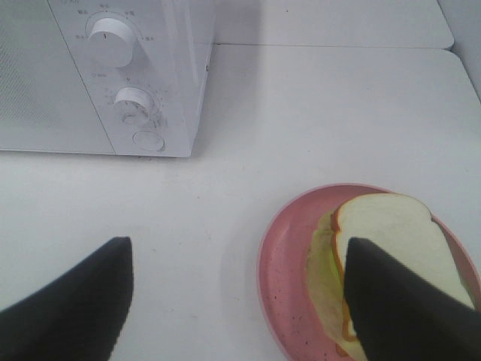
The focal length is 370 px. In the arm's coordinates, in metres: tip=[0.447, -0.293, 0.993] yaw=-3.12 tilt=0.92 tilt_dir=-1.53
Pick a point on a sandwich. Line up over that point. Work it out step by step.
Sandwich: at (396, 222)
Spot straight below the gripper: (238, 354)
Gap right in the picture ~ 0.150 m
Gap up in the picture ~ 0.107 m
Picture right, in the arm's axes = (cos(yaw), sin(yaw)) = (cos(-3.12), sin(-3.12)) = (-1.000, -0.022)
Picture up, in the arm's axes = (-sin(yaw), cos(yaw)) = (0.022, -1.000)
Move = gap right * picture right + gap up * picture up = 0.150 * (-1.000, -0.022) + 0.107 * (0.022, -1.000) = (-0.148, -0.110) m
Target = tip + move = (0.447, -0.293) + (-0.148, -0.110) = (0.299, -0.403) m
Length of the move = sqrt((-0.148)**2 + (-0.110)**2) = 0.184 m
Lined up to begin with (within 0.02 m)? 0.184 >= 0.02, so no
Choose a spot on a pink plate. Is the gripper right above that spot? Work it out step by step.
Pink plate: at (289, 313)
Spot straight below the gripper: (238, 354)
Gap right in the picture ~ 0.049 m
Gap up in the picture ~ 0.034 m
Picture right, in the arm's axes = (cos(yaw), sin(yaw)) = (cos(-3.12), sin(-3.12)) = (-1.000, -0.022)
Picture up, in the arm's axes = (-sin(yaw), cos(yaw)) = (0.022, -1.000)
Move = gap right * picture right + gap up * picture up = 0.049 * (-1.000, -0.022) + 0.034 * (0.022, -1.000) = (-0.048, -0.035) m
Target = tip + move = (0.447, -0.293) + (-0.048, -0.035) = (0.399, -0.328) m
Length of the move = sqrt((-0.048)**2 + (-0.035)**2) = 0.059 m
Lined up (within 0.02 m)? 0.059 >= 0.02, so no
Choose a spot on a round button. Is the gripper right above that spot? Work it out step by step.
Round button: at (113, 39)
Spot straight below the gripper: (238, 354)
Gap right in the picture ~ -0.100 m
Gap up in the picture ~ 0.211 m
Picture right, in the arm's axes = (cos(yaw), sin(yaw)) = (cos(-3.12), sin(-3.12)) = (-1.000, -0.022)
Picture up, in the arm's axes = (-sin(yaw), cos(yaw)) = (0.022, -1.000)
Move = gap right * picture right + gap up * picture up = -0.100 * (-1.000, -0.022) + 0.211 * (0.022, -1.000) = (0.105, -0.209) m
Target = tip + move = (0.447, -0.293) + (0.105, -0.209) = (0.552, -0.502) m
Length of the move = sqrt(0.105**2 + (-0.209)**2) = 0.234 m
Lined up (within 0.02 m)? 0.234 >= 0.02, so no
